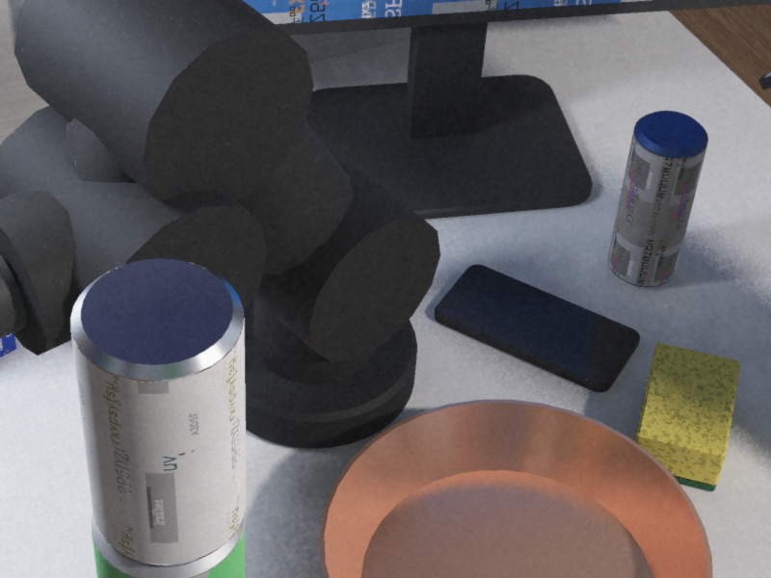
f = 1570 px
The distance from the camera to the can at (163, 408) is 0.59 metres.
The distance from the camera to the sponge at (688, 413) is 1.05 metres.
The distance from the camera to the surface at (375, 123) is 1.31 metres.
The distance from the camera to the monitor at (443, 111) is 1.28 metres.
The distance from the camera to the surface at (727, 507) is 1.05 metres.
